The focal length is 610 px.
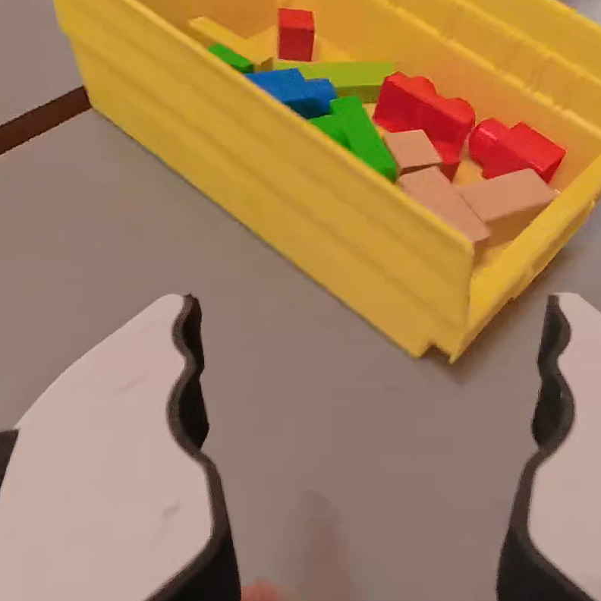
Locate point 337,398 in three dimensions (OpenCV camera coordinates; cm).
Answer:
(2.1, 5.0, 30.5)

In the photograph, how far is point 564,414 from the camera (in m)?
0.086

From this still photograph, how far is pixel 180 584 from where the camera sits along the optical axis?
0.066 m

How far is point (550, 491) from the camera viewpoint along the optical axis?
0.238ft

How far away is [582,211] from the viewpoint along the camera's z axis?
0.339 meters

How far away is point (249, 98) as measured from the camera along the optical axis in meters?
0.284

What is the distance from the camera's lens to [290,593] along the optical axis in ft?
0.814

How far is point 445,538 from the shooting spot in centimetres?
26.6

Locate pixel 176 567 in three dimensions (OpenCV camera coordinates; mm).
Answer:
(-13, 30, 68)

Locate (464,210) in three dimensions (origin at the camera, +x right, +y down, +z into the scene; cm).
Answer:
(9.8, -5.1, 35.0)

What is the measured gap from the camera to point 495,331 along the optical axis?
1.116ft

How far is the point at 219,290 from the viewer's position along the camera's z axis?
34.0 centimetres
